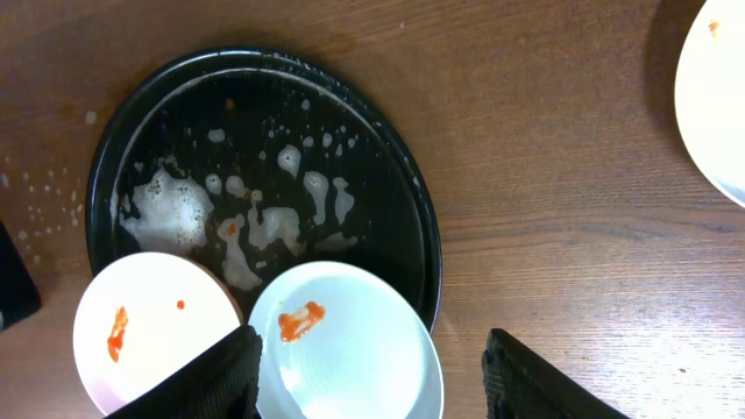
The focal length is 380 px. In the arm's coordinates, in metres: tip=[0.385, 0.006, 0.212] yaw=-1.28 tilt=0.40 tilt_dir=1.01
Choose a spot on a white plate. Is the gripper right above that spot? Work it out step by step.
White plate: pixel (357, 370)
Spot straight below the gripper: (444, 218)
Gap right in the picture ≈ -0.070 m
Gap up in the picture ≈ -0.138 m
Picture right, in the arm's axes = (cos(yaw), sin(yaw)) = (cos(-1.28), sin(-1.28)) = (0.287, -0.958)
Picture up, in the arm's axes = (-sin(yaw), cos(yaw)) = (0.958, 0.287)
Move = gap right × picture right + gap up × picture up = -0.070 × (0.287, -0.958) + (-0.138) × (0.958, 0.287) = (-0.152, 0.027) m
Goal = tip + move = (0.385, 0.006) + (-0.152, 0.027) = (0.233, 0.033) m
Length of the move = √((-0.152)² + 0.027²) = 0.154 m
Lined up (within 0.02 m)? 0.154 ≥ 0.02, so no
